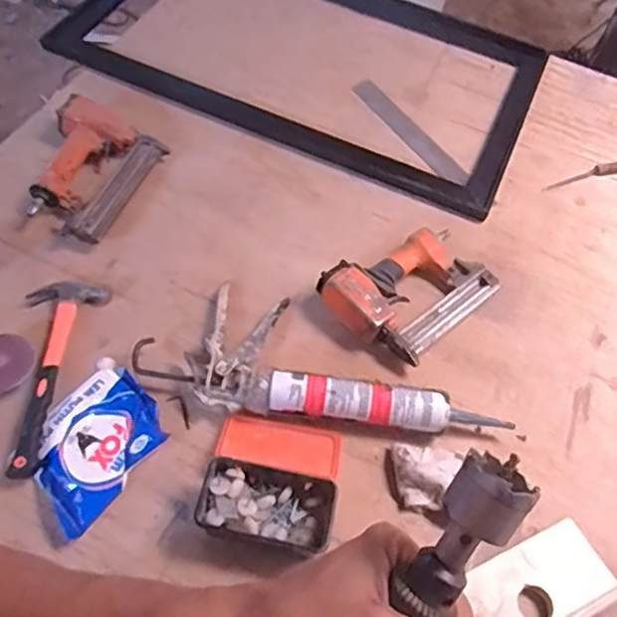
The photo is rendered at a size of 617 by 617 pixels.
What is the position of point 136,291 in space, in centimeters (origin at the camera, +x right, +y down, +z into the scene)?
(-23.8, -2.4, 86.0)

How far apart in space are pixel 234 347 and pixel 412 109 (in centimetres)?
56.8

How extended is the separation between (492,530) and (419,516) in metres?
0.480

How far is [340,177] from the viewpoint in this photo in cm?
100.4

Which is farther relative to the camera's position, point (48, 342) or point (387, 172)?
point (387, 172)

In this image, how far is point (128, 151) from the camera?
3.079 feet

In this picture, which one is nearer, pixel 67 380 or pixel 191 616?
pixel 191 616

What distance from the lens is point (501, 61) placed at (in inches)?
45.76

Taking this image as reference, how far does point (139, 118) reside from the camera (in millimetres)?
985

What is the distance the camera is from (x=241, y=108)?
1061mm

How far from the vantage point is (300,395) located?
0.739 m

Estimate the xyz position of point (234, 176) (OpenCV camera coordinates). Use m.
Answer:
(-0.117, -0.209, 0.983)

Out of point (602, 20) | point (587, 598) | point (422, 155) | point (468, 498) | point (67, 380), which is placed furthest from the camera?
point (602, 20)

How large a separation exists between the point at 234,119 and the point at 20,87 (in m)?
1.361

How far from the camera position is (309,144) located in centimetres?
104.6

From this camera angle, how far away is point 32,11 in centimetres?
230.8

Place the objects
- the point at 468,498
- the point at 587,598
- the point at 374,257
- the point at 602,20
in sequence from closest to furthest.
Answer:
the point at 468,498
the point at 587,598
the point at 374,257
the point at 602,20

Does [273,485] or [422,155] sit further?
[422,155]

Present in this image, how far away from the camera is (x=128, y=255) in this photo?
87.9 centimetres

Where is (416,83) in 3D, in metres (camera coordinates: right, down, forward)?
(0.197, -0.410, 1.129)

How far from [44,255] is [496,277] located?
25.29 inches

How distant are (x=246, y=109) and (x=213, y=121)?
6.5 centimetres

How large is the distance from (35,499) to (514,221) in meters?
0.774
